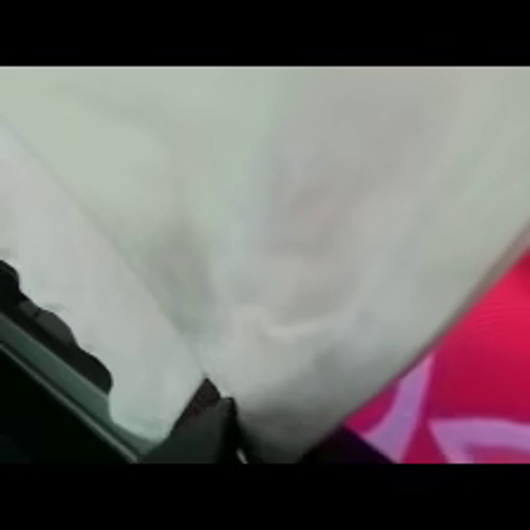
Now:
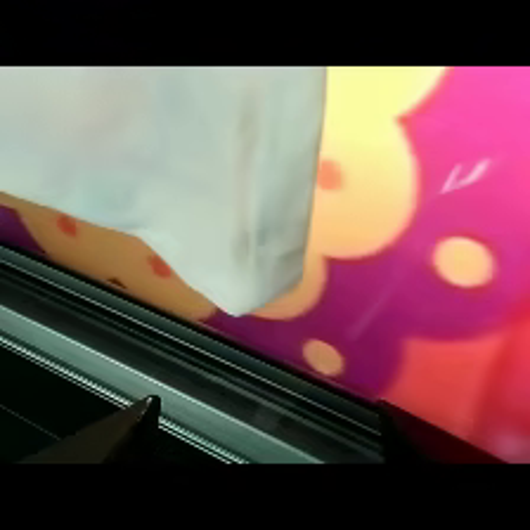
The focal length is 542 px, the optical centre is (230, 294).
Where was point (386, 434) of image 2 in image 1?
on the gripper
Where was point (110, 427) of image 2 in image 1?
on the gripper
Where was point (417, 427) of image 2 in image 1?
on the gripper
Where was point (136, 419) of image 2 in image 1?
on the gripper
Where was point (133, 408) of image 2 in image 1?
on the gripper
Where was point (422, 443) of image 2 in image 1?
on the gripper
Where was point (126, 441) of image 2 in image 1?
on the gripper
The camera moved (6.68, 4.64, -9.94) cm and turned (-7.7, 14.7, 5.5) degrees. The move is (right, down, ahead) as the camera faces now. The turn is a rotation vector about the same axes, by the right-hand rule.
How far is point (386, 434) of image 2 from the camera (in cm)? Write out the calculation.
Same point in image 1: it moves with the camera, so can't triangulate
Estimated depth ~ 18.1 cm
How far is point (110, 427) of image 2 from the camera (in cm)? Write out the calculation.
Same point in image 1: it moves with the camera, so can't triangulate
Estimated depth ~ 16.1 cm
